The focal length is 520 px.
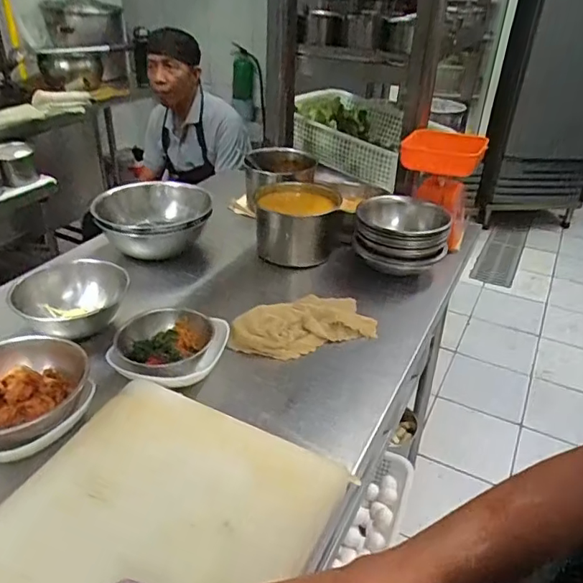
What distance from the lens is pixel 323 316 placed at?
0.851 meters

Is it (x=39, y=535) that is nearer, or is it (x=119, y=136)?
(x=39, y=535)

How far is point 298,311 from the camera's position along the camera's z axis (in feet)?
2.758

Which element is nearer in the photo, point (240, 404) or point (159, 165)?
point (240, 404)

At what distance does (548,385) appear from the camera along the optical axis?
200.3 cm

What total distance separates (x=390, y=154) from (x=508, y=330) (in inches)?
54.78

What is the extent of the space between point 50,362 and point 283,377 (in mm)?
312

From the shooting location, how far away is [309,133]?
133.9 centimetres

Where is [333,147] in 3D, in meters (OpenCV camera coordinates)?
(0.107, -0.367, 1.332)

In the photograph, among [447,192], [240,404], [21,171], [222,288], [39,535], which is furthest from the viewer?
[21,171]

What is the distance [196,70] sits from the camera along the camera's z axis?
1.622 metres

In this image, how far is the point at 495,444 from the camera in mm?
1888

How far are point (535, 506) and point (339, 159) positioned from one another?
3.683ft

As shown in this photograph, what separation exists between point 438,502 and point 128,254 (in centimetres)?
119.7

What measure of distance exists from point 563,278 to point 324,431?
2375 millimetres

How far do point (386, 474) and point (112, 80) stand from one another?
1.834m

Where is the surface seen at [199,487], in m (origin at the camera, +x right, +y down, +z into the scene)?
(-0.097, 0.208, 0.556)

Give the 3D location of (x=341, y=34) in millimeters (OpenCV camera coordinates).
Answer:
(101, -521, 1060)

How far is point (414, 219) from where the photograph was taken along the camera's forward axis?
102.5cm

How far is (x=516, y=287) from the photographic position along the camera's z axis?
2672 mm

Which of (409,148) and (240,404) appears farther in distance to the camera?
(409,148)

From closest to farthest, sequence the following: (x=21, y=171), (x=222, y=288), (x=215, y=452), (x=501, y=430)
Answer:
(x=215, y=452)
(x=222, y=288)
(x=21, y=171)
(x=501, y=430)

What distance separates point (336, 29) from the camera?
104.4 centimetres
